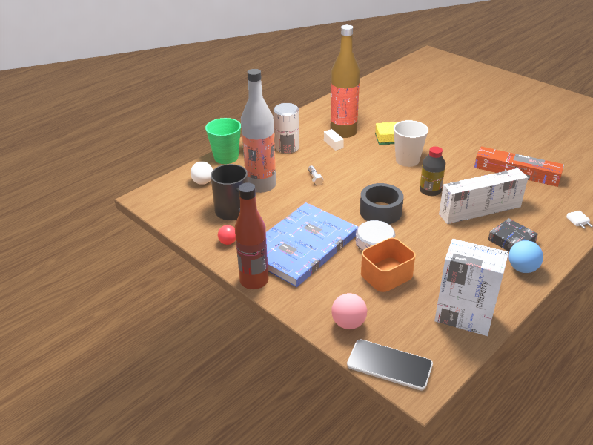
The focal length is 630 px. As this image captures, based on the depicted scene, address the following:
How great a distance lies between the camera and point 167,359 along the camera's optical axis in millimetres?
2140

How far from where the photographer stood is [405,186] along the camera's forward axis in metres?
1.553

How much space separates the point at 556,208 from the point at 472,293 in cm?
49.0

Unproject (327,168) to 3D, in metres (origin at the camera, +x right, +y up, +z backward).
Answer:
(0.080, 0.139, -1.623)

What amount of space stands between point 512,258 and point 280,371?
1043 millimetres

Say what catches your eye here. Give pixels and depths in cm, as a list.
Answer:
- ball (227,234): 135.8 cm
- bolt (315,176): 155.1 cm
- box (523,162): 155.9 cm

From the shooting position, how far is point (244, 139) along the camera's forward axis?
1465 mm

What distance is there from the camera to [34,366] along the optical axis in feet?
6.978

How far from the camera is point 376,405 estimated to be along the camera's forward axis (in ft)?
6.495

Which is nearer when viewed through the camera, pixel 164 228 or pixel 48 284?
pixel 164 228

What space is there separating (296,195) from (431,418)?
67.4cm

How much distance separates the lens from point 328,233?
1.375m

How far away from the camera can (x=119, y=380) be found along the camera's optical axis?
6.797 ft

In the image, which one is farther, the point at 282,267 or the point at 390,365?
the point at 282,267

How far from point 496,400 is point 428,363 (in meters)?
1.018

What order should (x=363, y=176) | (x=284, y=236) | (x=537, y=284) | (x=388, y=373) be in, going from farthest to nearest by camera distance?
1. (x=363, y=176)
2. (x=284, y=236)
3. (x=537, y=284)
4. (x=388, y=373)

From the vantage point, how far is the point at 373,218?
4.685ft

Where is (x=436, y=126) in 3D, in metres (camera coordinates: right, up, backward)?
(0.401, 0.274, -1.788)
